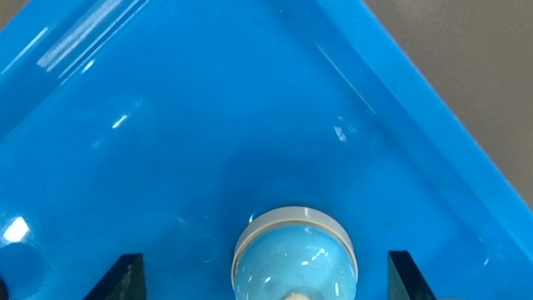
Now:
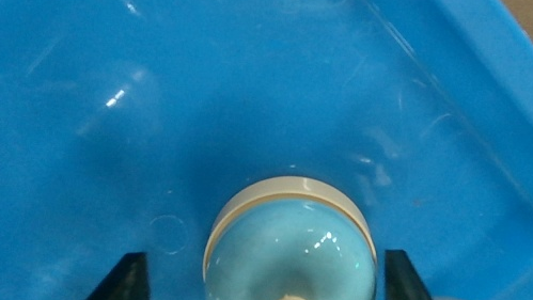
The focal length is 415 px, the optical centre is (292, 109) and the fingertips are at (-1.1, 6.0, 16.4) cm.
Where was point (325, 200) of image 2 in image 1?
[319, 225]
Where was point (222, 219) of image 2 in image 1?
[246, 238]
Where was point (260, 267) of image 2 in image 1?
[274, 273]
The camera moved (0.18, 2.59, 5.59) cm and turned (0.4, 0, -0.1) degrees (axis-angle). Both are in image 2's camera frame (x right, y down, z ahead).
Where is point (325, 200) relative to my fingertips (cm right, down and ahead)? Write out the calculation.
Match in image 1: (319, 225)
Lens distortion: small
With the camera's turn undone = (319, 225) rotated by (-0.4, 0, 0.1) degrees = (319, 228)
Shift in y = 228 − 200 = 28 px
Pixels from centre = 228 − 109 = 119 px
Depth = (focal length × move down − pixels from centre × move ahead) ÷ shift = (415 × 2.59 − 119 × 5.59) ÷ 28 = (1074.85 − 665.21) ÷ 28 = 409.64 ÷ 28 = 14.6 cm
Right of the camera = (x − centre x) × depth ÷ focal length = (325 − 292) × 14.6 ÷ 415 = 1.2 cm
Down from the camera = (y − centre y) × depth ÷ focal length = (200 − 109) × 14.6 ÷ 415 = 3.2 cm
Offset = (right, down, depth) − fingertips = (1.2, 3.2, 14.6) − (-1.1, 6.0, 16.4) = (2.3, -2.8, -1.8) cm
Between the fingers? no
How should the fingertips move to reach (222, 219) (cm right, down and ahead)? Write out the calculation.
Match in image 1: (246, 238)
Lens distortion: small
With the camera's turn undone = (246, 238) rotated by (-0.4, 0, 0.1) degrees = (246, 241)
Shift in x = 246 − 222 = 24 px
Pixels from centre = 246 − 292 = -46 px
Depth = (focal length × move right − pixels from centre × move ahead) ÷ shift = (415 × 0.18 − (-46) × 5.59) ÷ 24 = (74.7 − (-257.14)) ÷ 24 = 331.84 ÷ 24 = 13.8 cm
Right of the camera = (x − centre x) × depth ÷ focal length = (222 − 292) × 13.8 ÷ 415 = -2.3 cm
Down from the camera = (y − centre y) × depth ÷ focal length = (219 − 109) × 13.8 ÷ 415 = 3.7 cm
Offset = (right, down, depth) − fingertips = (-2.3, 3.7, 13.8) − (-1.1, 6.0, 16.4) = (-1.2, -2.3, -2.6) cm
Between the fingers? no
